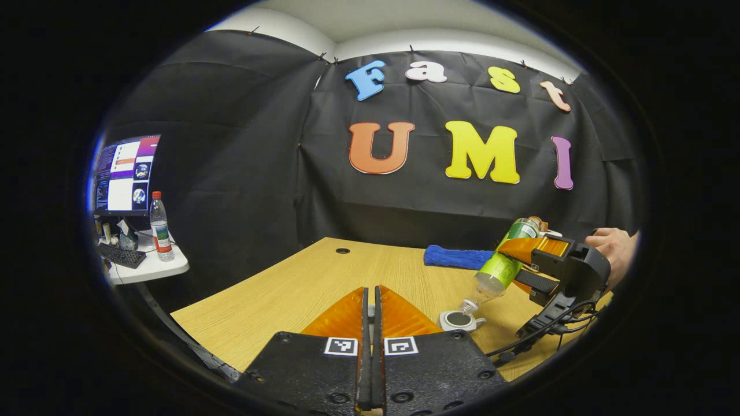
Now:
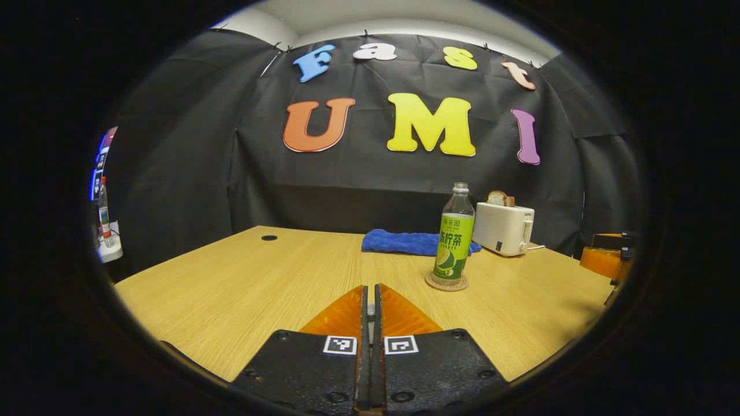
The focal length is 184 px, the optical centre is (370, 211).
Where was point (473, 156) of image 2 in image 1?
[518, 183]
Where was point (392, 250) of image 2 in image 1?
[449, 265]
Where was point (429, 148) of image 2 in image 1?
[481, 175]
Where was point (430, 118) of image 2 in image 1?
[483, 147]
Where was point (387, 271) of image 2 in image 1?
[448, 283]
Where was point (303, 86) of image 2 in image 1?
[361, 105]
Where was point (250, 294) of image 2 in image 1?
hidden
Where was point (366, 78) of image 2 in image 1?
[422, 102]
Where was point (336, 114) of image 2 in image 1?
[398, 139]
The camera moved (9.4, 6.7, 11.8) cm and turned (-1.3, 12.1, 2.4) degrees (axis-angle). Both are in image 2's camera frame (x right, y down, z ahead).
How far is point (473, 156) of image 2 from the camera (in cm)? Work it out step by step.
Same point in image 1: (518, 183)
Lens distortion: too large to triangulate
Depth ≈ 61.0 cm
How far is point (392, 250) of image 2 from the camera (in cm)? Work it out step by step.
Same point in image 1: (449, 265)
Lens distortion: too large to triangulate
Depth ≈ 51.7 cm
